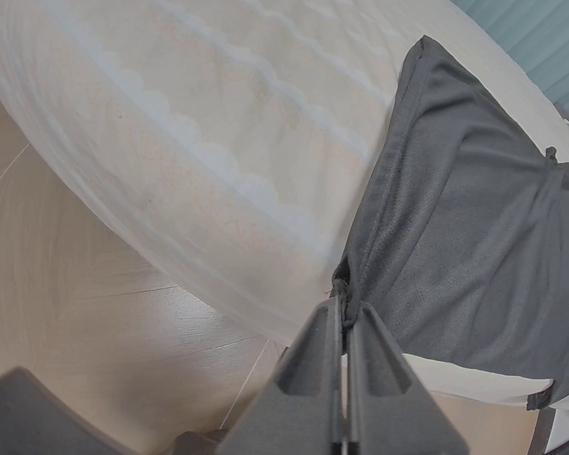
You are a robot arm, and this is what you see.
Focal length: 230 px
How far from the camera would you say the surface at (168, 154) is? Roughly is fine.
Approx. 5 inches
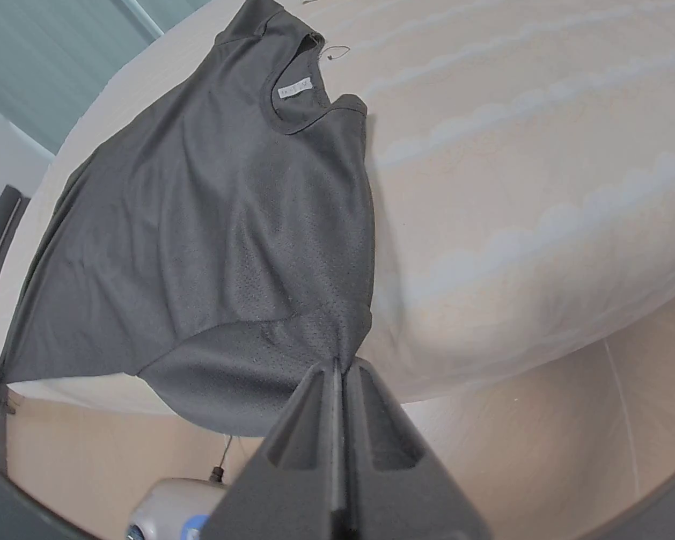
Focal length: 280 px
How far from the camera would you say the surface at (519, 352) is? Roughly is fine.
Approx. 6 inches
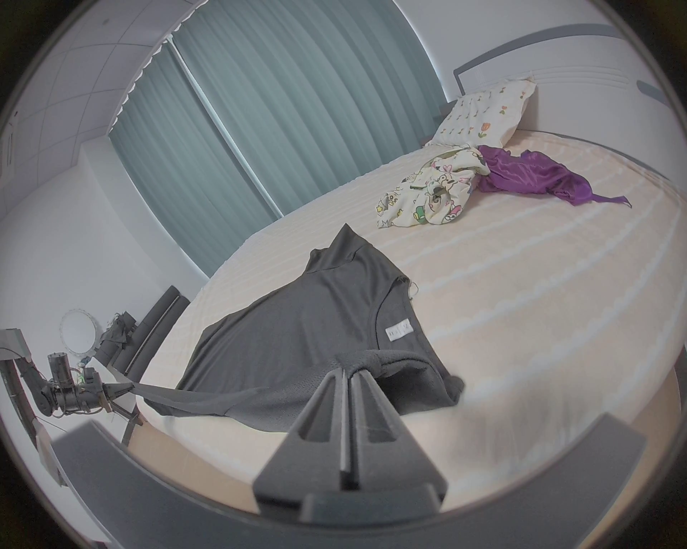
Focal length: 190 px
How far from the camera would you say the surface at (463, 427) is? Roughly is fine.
Approx. 4 inches
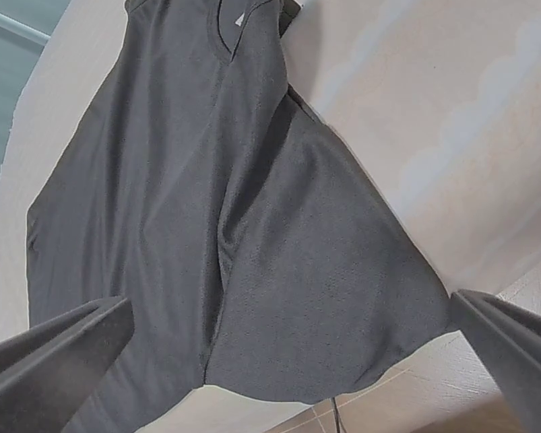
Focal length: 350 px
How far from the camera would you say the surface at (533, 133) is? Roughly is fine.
Approx. 5 inches
